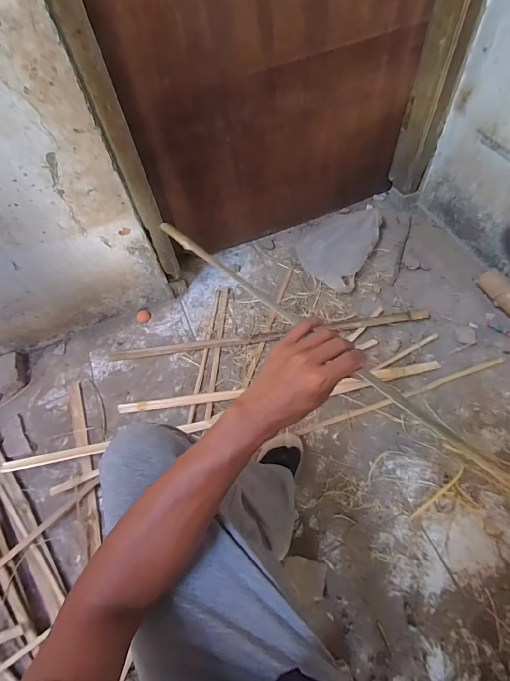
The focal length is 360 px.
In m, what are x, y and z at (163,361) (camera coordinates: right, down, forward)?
(-0.254, 0.058, 1.014)

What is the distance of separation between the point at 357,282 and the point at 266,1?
698mm

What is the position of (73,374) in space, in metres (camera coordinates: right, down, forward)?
(-0.506, 0.093, 1.021)

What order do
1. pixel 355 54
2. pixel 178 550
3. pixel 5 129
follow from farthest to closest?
pixel 355 54
pixel 5 129
pixel 178 550

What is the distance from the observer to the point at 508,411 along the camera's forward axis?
2.849ft

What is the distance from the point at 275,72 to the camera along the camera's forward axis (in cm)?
83.5

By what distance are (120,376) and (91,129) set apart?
59.9cm

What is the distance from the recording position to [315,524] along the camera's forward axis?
782 millimetres

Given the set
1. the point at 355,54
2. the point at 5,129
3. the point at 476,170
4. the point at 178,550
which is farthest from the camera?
the point at 476,170

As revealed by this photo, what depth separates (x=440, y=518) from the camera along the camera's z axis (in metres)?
0.765

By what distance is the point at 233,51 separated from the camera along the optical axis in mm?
774

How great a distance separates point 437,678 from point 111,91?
1.206 metres

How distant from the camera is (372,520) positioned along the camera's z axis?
77.6 cm

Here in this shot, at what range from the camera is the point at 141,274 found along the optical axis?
997 mm

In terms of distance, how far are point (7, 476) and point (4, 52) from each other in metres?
0.853

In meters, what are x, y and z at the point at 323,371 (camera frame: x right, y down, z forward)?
(0.069, 0.031, 0.362)

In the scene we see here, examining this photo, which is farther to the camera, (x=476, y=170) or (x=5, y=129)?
(x=476, y=170)

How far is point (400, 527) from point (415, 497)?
0.071 meters

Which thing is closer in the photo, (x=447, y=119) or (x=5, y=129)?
(x=5, y=129)

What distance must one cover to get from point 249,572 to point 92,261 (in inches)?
30.49

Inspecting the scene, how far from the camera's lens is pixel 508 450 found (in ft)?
2.698

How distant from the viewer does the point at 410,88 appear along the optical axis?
0.990 metres
